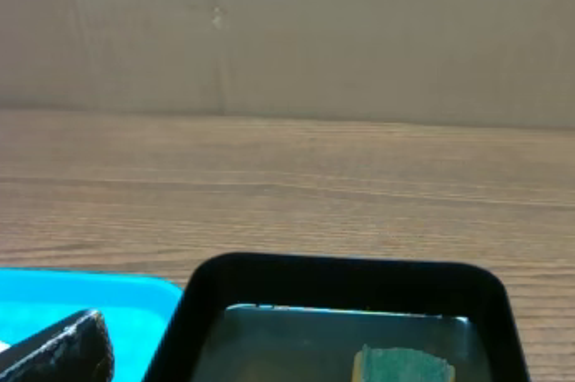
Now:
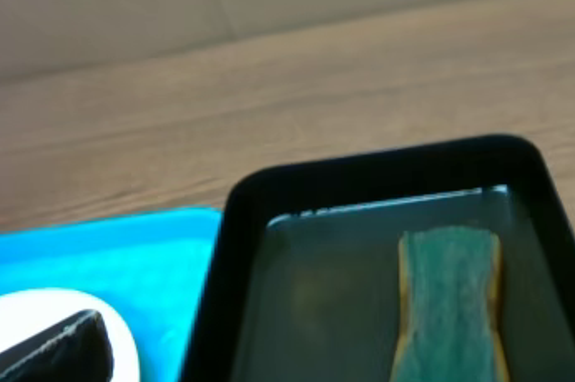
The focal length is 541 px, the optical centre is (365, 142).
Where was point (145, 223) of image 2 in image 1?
[97, 283]
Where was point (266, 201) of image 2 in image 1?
[229, 286]
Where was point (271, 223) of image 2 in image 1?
[228, 309]
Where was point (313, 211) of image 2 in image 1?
[272, 306]
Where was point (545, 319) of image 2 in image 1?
out of view
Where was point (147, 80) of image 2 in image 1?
[127, 135]
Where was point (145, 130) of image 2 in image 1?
[115, 185]
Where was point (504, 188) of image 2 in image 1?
[465, 320]
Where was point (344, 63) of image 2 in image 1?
[326, 162]
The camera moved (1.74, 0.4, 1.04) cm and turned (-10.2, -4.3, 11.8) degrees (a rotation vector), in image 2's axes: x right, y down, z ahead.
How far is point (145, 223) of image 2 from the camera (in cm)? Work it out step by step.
Same point in image 1: (97, 283)
Lens distortion: small
Corrected for the turn = (97, 283) rotated by (10.2, 4.3, -11.8) degrees = (177, 225)
Disparity in x = 177 − 145 = 32 px
Pixels from centre = 177 − 365 = -188 px
Depth = (focal length × move right − pixels from centre × move ahead) / disparity = (541 × 1.74 − (-188) × 1.04) / 32 = (941.34 − (-195.52)) / 32 = 1136.86 / 32 = 35.5 cm
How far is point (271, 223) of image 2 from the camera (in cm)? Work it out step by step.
Same point in image 1: (228, 309)
Lens distortion: small
Corrected for the turn = (228, 309) rotated by (10.2, 4.3, -11.8) degrees = (300, 226)
Disparity in x = 300 − 271 = 29 px
Pixels from centre = 300 − 365 = -65 px
Depth = (focal length × move right − pixels from centre × move ahead) / disparity = (541 × 1.74 − (-65) × 1.04) / 29 = (941.34 − (-67.6)) / 29 = 1008.94 / 29 = 34.8 cm
